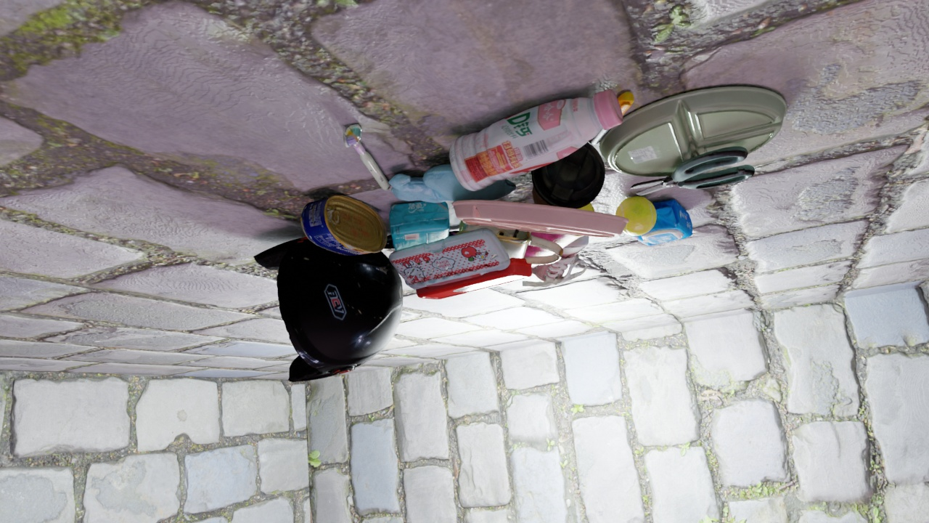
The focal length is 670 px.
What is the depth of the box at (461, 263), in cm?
108.2
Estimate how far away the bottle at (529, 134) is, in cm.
75.9
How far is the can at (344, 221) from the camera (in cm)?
98.6
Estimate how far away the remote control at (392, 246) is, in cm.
115.7
